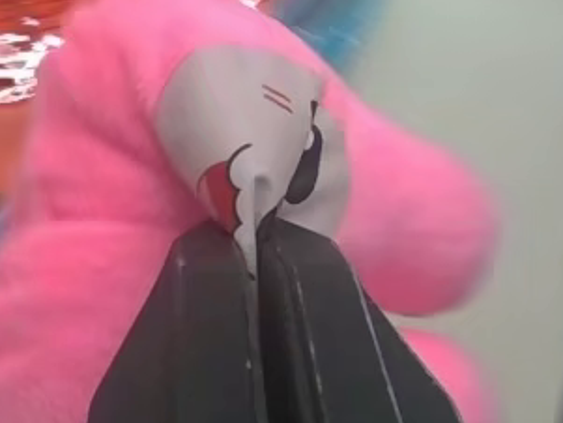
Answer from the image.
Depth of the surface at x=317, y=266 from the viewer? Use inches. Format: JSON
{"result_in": 3.0}
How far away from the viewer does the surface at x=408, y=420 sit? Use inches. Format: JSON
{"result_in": 2.5}
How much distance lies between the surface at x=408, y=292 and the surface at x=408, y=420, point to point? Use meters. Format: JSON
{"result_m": 0.052}
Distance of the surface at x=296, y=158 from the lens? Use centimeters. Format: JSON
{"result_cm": 9.5}
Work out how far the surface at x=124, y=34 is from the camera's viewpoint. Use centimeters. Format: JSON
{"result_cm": 10.4}
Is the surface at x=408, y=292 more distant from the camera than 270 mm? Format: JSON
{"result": false}
